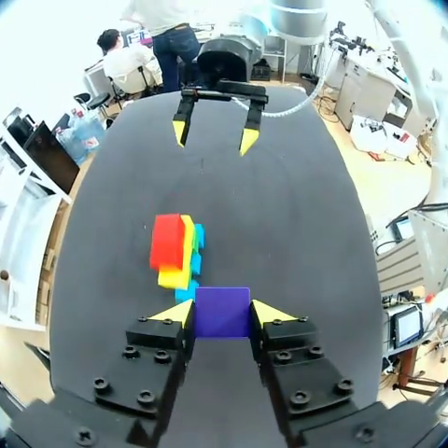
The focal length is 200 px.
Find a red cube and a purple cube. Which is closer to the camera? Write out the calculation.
Red cube: at (166, 245), depth ~ 21.3 cm
Purple cube: at (222, 316), depth ~ 10.0 cm
Compare the depths: 10.0 < 21.3
Closer to the camera: purple cube
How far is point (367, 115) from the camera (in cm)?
128.6
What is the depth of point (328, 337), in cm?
25.1
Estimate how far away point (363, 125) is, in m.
1.298
